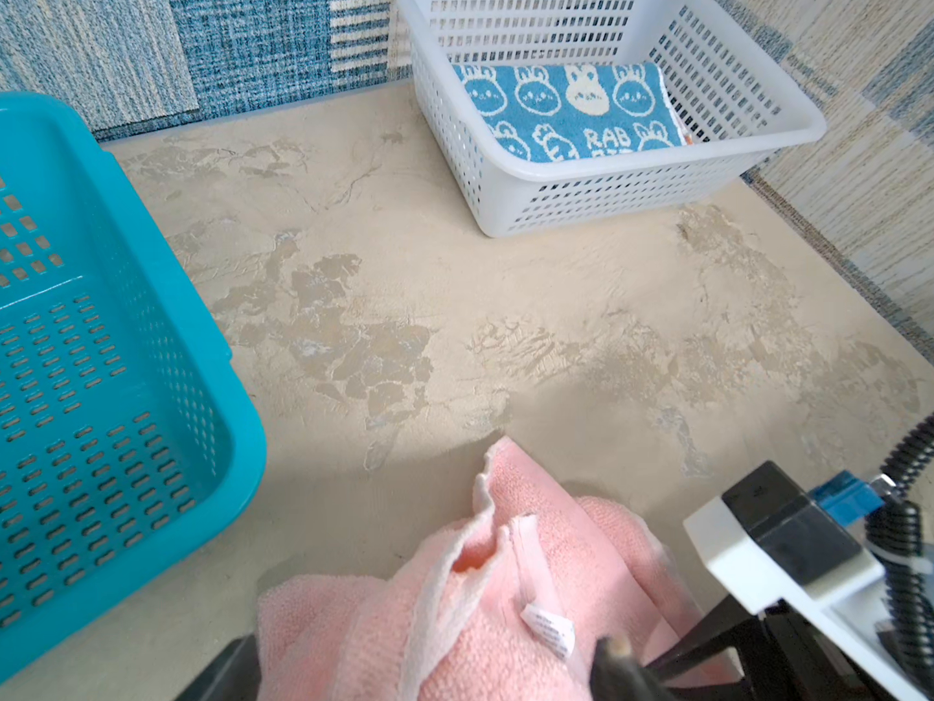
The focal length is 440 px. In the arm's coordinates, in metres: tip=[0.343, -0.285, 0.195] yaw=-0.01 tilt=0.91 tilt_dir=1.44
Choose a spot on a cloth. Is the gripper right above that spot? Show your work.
Cloth: at (409, 672)
Going straight down, the gripper lands at: (374, 595)
Gap right in the image ≈ 0.006 m
Gap up in the image ≈ -0.020 m
Image right, in the arm's axes = (cos(yaw), sin(yaw)) = (cos(-0.01), sin(-0.01)) = (1.000, -0.010)
Image up, in the arm's axes = (-sin(yaw), cos(yaw)) = (0.010, 1.000)
Move = gap right * image right + gap up * image up = 0.006 * (1.000, -0.010) + (-0.020) * (0.010, 1.000) = (0.006, -0.020) m
Goal = tip + move = (0.343, -0.285) + (0.006, -0.020) = (0.349, -0.305) m
Distance to move = sqrt(0.006^2 + (-0.020)^2) = 0.021 m
Lined up (within 0.02 m)? 0.021 >= 0.02, so no
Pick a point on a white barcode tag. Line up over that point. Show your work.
White barcode tag: at (552, 629)
Going straight down, the gripper lands at: (374, 595)
Gap right in the image ≈ 0.081 m
Gap up in the image ≈ -0.013 m
Image right, in the arm's axes = (cos(yaw), sin(yaw)) = (cos(-0.01), sin(-0.01)) = (1.000, -0.010)
Image up, in the arm's axes = (-sin(yaw), cos(yaw)) = (0.010, 1.000)
Move = gap right * image right + gap up * image up = 0.081 * (1.000, -0.010) + (-0.013) * (0.010, 1.000) = (0.081, -0.014) m
Goal = tip + move = (0.343, -0.285) + (0.081, -0.014) = (0.424, -0.299) m
Distance to move = sqrt(0.081^2 + (-0.014)^2) = 0.082 m
Lined up to begin with (within 0.02 m)? 0.082 >= 0.02, so no
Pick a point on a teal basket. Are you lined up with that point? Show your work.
Teal basket: at (46, 437)
Going straight down, the gripper lands at: (374, 595)
Gap right in the image ≈ -0.200 m
Gap up in the image ≈ 0.082 m
Image right, in the arm's axes = (cos(yaw), sin(yaw)) = (cos(-0.01), sin(-0.01)) = (1.000, -0.010)
Image up, in the arm's axes = (-sin(yaw), cos(yaw)) = (0.010, 1.000)
Move = gap right * image right + gap up * image up = -0.200 * (1.000, -0.010) + 0.082 * (0.010, 1.000) = (-0.199, 0.084) m
Goal = tip + move = (0.343, -0.285) + (-0.199, 0.084) = (0.144, -0.201) m
Distance to move = sqrt((-0.199)^2 + 0.084^2) = 0.216 m
Lined up (within 0.02 m)? 0.216 >= 0.02, so no
